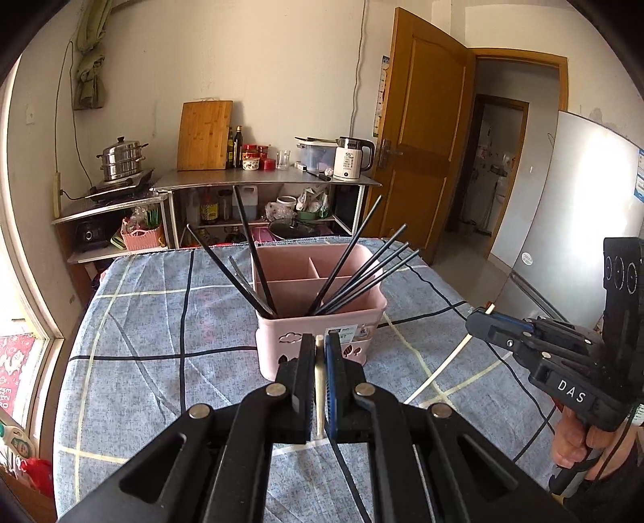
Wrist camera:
So how far away from us is pixel x=449, y=231 in this picture in meters? Roughly is fine.
3.0 m
What distance is pixel x=313, y=173 from the camera at in meters? Roughly is fine.
1.3 m
Camera-to-tablecloth at pixel x=161, y=322 range in meters? Roughly is fine.
0.3 m
Quick one: depth of pixel x=360, y=162 in meters? Roughly is fine.
1.2 m
Which of these two is further from the camera: pixel x=459, y=272, the pink caddy at pixel x=318, y=322?
pixel x=459, y=272
Tell me which of pixel x=339, y=128 and pixel x=524, y=237 is more distant from the lens.
pixel x=524, y=237
What's the distance between the pink caddy at pixel x=318, y=322 and the tablecloth at pixel x=161, y=322 in meters? Roughly is fine.
0.3 m
What is the distance between the camera and pixel x=184, y=235 in meters? Roughly is fine.
1.3 m
